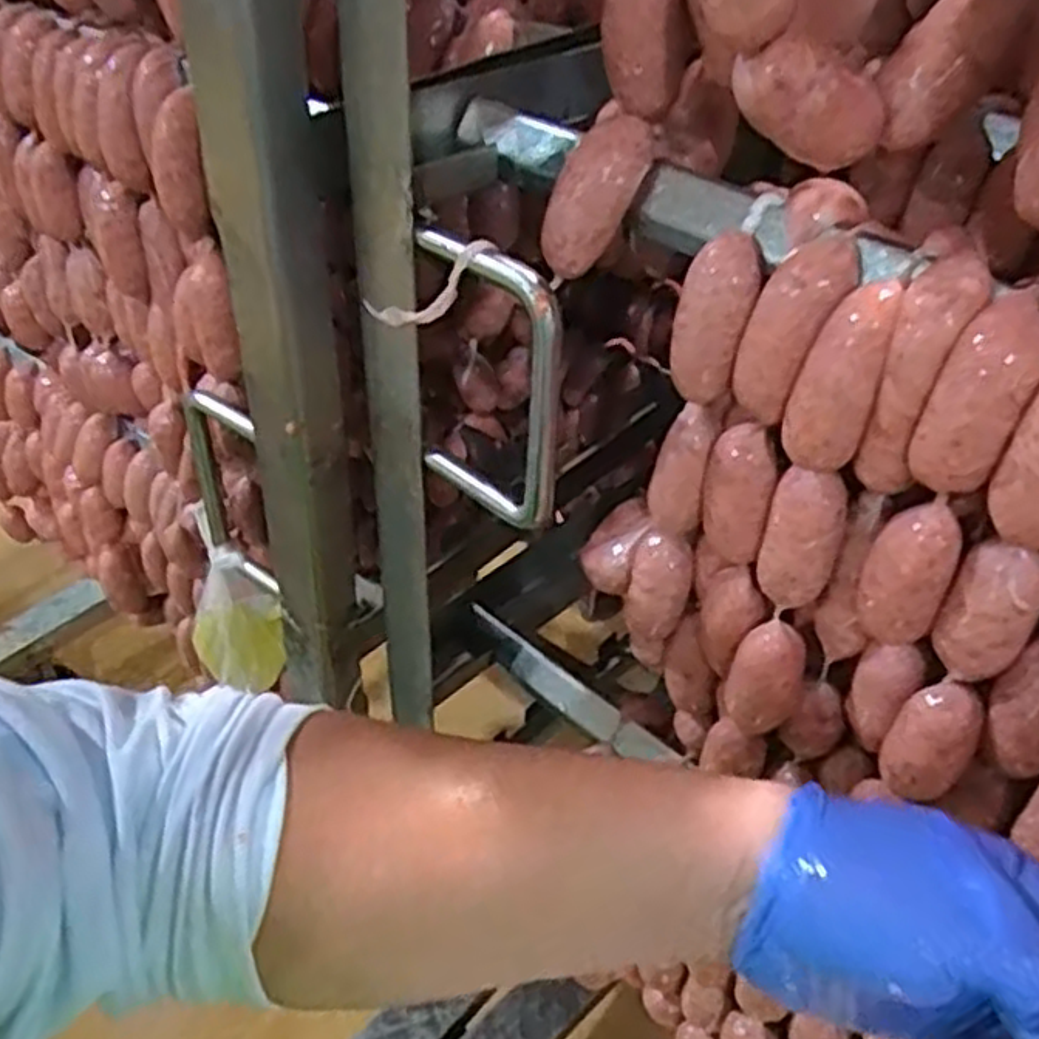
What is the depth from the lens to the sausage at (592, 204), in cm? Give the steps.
Opposite edges: (634, 115), (554, 274)
Physical size parallel to the image plane: about 7.3 cm
Size in pixels = sqrt((634 - 554)^2 + (274 - 115)^2) = 178 px
Focal length: about 970 px
Distance from the camera = focal length * physical size / size in pixels = 970 * 7.3 / 178 = 39.8 cm
